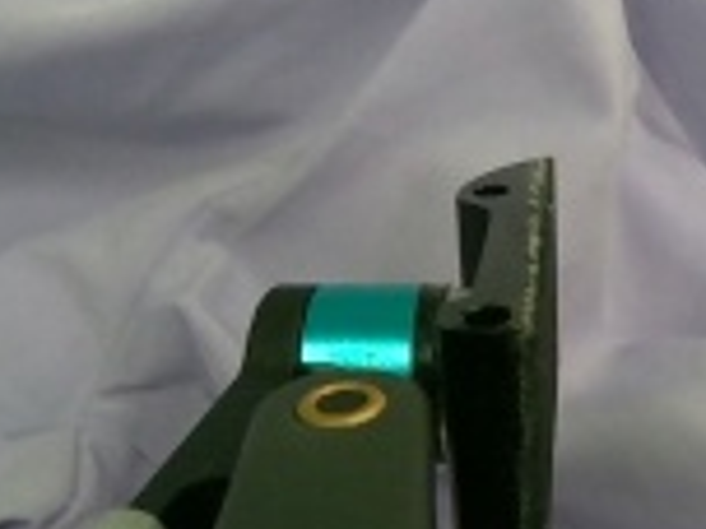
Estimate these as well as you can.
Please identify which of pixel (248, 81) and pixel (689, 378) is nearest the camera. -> Pixel (689, 378).
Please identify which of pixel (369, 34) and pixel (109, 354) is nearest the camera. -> Pixel (109, 354).
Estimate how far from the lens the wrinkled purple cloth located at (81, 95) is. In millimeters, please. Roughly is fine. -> 186 millimetres.
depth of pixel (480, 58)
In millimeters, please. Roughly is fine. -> 184 millimetres.
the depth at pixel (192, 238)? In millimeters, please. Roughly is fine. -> 177 millimetres.
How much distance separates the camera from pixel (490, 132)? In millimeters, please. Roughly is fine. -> 178 millimetres.
